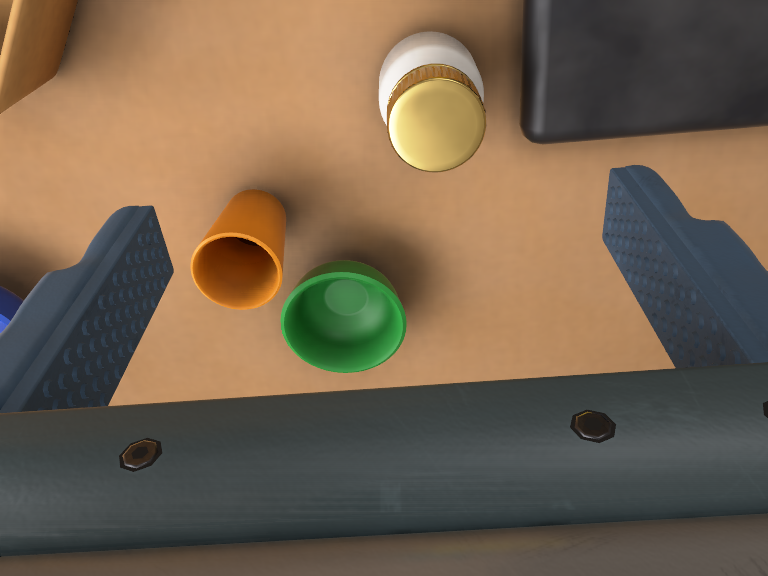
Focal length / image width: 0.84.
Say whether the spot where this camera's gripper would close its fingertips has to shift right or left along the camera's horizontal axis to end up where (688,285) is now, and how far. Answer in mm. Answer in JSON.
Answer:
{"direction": "right", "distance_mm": 55}

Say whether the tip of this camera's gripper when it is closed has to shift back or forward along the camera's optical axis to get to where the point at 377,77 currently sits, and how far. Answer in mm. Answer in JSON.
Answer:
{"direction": "forward", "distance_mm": 128}

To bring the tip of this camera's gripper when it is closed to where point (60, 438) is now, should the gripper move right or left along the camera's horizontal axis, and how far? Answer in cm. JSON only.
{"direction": "left", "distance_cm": 3.7}

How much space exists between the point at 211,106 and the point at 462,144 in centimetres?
12.5

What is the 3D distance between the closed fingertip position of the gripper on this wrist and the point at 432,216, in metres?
0.170

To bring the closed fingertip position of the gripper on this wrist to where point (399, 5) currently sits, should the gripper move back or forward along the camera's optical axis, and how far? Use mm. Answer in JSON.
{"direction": "forward", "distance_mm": 111}

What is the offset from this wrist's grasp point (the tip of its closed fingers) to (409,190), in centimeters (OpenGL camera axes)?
(1.3, 3.2, -15.9)

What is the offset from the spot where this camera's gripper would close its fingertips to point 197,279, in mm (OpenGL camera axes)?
(-82, -13, -123)

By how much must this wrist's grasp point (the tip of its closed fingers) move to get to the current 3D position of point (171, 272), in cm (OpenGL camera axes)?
(-5.5, -1.3, -0.5)

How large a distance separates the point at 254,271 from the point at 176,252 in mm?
56

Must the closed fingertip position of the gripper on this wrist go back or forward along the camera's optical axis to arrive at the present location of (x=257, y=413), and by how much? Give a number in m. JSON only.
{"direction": "back", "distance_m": 0.086}

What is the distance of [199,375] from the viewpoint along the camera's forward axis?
0.390 m

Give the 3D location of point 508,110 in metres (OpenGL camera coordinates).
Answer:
(0.058, 0.082, -0.300)

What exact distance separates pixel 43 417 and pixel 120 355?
5.8cm

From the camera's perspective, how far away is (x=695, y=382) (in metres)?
0.075

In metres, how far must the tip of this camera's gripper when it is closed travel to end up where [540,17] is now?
0.147

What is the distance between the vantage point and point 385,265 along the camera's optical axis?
34.7 cm

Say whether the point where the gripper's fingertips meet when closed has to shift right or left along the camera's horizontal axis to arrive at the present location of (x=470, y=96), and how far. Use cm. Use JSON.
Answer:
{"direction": "right", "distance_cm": 3.2}

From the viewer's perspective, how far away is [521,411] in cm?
7.3

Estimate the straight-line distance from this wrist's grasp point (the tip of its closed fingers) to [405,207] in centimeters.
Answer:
16.7
